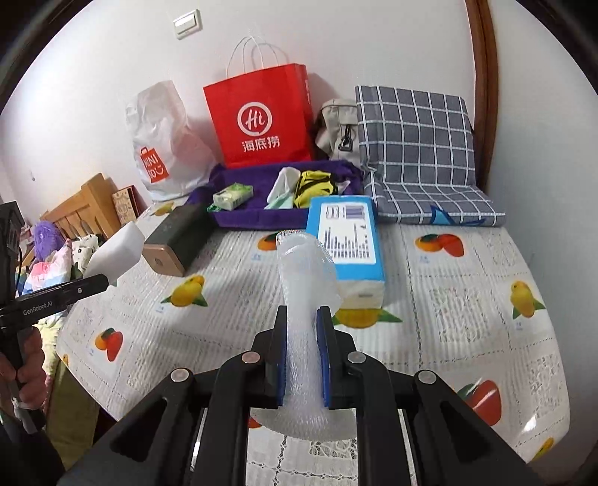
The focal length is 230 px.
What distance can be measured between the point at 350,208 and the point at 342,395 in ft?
0.877

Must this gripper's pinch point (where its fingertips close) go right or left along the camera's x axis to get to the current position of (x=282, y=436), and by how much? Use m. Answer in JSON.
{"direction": "left", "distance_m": 0.021}

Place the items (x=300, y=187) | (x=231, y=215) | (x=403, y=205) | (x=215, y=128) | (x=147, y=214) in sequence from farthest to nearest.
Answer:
(x=147, y=214) > (x=215, y=128) > (x=300, y=187) > (x=231, y=215) > (x=403, y=205)

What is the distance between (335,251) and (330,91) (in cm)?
49.0

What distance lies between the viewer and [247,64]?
17.77 inches

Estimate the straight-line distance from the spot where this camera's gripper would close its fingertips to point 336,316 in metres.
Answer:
0.136

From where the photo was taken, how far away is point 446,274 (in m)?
0.269

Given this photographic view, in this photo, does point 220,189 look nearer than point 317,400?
No

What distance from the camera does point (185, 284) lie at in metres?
0.325

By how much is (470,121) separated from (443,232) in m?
0.447

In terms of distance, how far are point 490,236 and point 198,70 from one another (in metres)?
0.826

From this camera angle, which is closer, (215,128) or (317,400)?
(317,400)

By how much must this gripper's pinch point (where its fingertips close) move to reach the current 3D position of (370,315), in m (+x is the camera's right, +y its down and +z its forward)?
(0.075, 0.033, 0.119)

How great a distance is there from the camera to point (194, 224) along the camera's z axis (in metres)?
0.359

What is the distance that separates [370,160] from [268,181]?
9.56 inches

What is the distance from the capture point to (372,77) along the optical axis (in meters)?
0.445

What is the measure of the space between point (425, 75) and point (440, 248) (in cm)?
49.0

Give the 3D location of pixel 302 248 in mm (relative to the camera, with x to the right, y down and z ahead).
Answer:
(0, -4, 143)

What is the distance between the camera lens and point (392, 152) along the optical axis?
40.2cm

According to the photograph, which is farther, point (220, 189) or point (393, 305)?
point (220, 189)

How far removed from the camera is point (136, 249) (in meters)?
0.192

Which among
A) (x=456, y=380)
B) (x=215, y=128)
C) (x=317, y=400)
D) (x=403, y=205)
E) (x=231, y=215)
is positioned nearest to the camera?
(x=317, y=400)

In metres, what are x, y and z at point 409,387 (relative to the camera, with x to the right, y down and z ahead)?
(0.035, 0.044, 0.062)

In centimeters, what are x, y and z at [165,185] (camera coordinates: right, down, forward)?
(-37.4, -18.4, 52.1)

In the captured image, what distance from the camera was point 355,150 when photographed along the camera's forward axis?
46.7cm

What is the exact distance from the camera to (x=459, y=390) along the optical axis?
160 mm

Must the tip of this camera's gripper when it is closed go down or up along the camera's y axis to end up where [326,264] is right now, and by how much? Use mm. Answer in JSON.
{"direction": "up", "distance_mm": 30}
